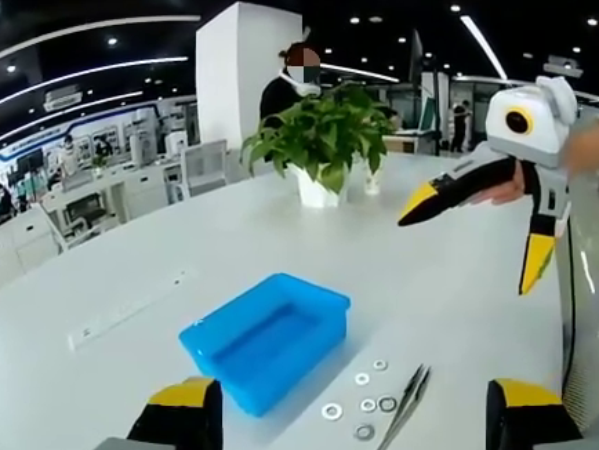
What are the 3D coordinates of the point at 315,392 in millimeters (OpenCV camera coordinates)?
(10, 166, 256)

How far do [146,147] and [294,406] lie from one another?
3.466 m

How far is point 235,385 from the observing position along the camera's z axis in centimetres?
21.4

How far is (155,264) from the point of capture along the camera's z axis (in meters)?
0.580

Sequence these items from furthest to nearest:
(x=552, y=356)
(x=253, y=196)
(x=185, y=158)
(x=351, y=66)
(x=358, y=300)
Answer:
(x=351, y=66) > (x=185, y=158) > (x=253, y=196) > (x=358, y=300) > (x=552, y=356)

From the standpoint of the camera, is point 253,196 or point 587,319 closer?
point 587,319

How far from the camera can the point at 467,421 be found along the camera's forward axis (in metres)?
0.186

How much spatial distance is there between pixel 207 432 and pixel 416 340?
29.4 cm

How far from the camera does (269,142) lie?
710 millimetres

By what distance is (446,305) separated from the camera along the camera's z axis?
352 mm

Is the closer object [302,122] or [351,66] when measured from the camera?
[302,122]

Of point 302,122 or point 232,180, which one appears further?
point 232,180

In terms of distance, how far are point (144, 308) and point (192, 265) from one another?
0.147m

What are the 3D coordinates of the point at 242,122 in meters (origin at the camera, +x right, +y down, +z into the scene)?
(-0.658, -1.130, 3.042)

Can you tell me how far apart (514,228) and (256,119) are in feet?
9.953

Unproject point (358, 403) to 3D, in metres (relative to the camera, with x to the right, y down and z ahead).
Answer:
(0.050, 0.170, 0.235)

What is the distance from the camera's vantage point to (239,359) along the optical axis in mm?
308

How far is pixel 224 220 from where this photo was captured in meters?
0.796

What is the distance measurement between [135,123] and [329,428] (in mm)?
6512

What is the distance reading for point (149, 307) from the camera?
42.8 cm

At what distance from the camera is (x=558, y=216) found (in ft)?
0.527

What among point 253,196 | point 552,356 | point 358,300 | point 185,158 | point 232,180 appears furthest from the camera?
point 232,180

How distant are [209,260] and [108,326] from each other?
0.809ft
